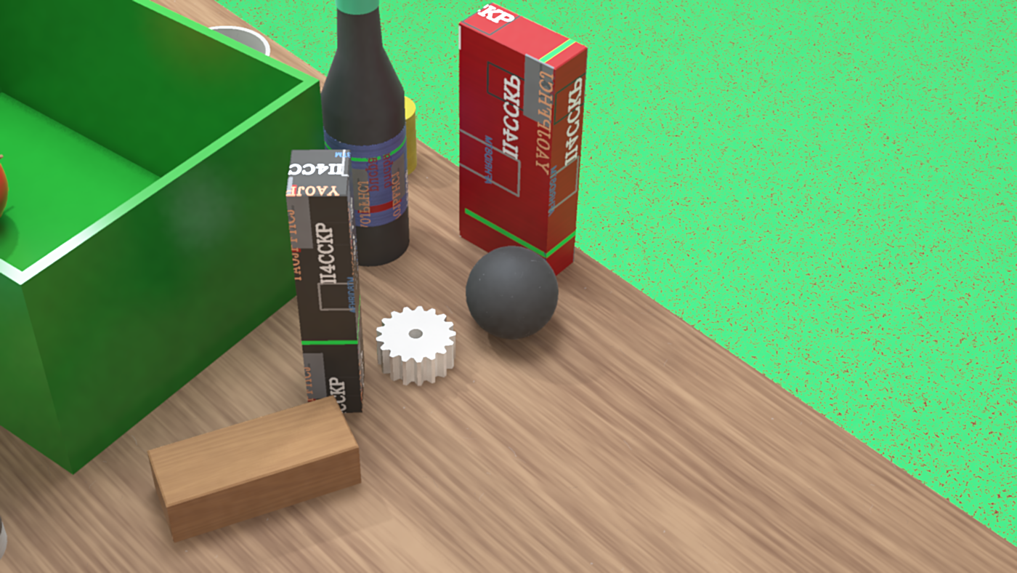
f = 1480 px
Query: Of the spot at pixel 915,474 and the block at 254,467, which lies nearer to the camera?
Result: The block at 254,467
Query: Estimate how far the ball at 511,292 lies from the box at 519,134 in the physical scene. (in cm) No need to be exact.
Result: Roughly 11 cm
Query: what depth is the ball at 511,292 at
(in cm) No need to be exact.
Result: Roughly 103 cm
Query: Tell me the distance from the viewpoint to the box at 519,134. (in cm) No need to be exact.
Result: Roughly 104 cm
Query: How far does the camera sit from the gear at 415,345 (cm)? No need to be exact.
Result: Roughly 103 cm
